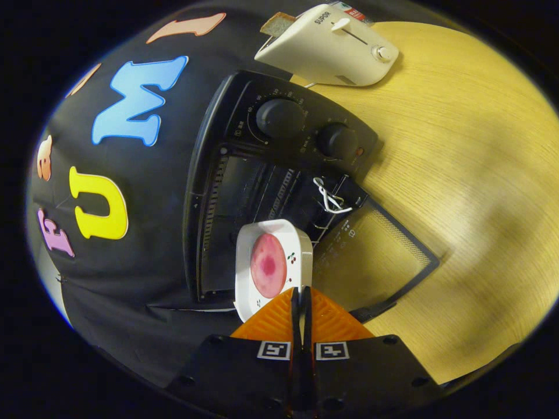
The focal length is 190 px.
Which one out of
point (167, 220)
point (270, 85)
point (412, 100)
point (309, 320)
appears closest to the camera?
point (309, 320)

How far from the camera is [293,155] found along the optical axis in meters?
0.163

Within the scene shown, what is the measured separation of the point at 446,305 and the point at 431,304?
0.75 inches

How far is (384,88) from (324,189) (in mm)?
227

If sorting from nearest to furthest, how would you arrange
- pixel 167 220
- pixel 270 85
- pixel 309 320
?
pixel 309 320, pixel 270 85, pixel 167 220

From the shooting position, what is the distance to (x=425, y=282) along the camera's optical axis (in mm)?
135

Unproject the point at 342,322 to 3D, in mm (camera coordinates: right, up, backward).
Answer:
(34, -76, -86)

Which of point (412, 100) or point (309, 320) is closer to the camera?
point (309, 320)

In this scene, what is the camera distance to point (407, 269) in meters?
0.155

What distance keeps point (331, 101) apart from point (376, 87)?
0.563 ft

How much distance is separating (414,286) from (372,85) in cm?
34.8

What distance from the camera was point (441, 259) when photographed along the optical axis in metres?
0.127

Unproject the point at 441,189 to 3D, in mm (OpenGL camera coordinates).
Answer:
(164, 25, -137)

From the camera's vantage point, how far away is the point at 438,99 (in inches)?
5.00

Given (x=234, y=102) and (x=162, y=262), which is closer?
(x=234, y=102)

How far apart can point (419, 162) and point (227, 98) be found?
0.206 m

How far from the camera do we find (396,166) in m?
0.187

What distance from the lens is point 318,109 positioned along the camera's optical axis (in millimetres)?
142

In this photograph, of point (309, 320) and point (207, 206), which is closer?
point (309, 320)

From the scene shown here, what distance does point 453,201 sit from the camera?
4.87 inches

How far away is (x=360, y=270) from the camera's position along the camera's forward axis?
0.688ft

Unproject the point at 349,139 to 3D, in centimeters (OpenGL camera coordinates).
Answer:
(6.2, 7.5, -15.4)

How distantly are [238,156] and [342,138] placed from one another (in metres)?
0.093
